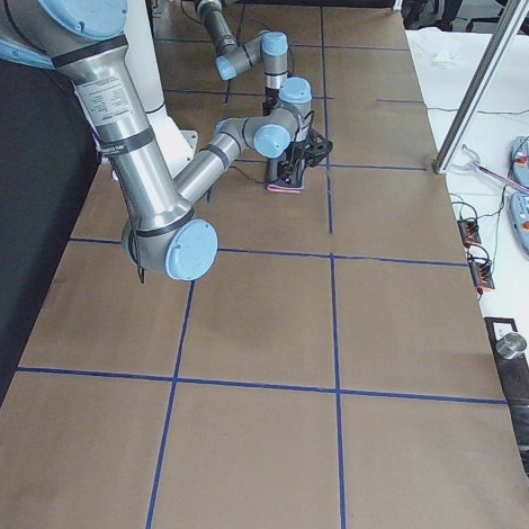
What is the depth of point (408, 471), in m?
0.906
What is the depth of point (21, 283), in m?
1.205
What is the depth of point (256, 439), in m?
0.942
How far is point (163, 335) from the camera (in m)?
1.086
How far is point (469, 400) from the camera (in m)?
0.990
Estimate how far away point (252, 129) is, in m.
0.995
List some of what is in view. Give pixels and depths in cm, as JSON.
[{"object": "pink towel grey back", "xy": [275, 187], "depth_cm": 139.1}, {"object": "grabber reach tool", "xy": [472, 159], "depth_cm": 162.6}, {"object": "aluminium frame post", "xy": [516, 17], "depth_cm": 101.3}, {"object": "crumpled white tissue", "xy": [442, 60], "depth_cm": 203.6}, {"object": "small metal cup", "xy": [510, 346], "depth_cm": 108.0}, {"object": "black plate under cup", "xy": [516, 376], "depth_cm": 106.4}]
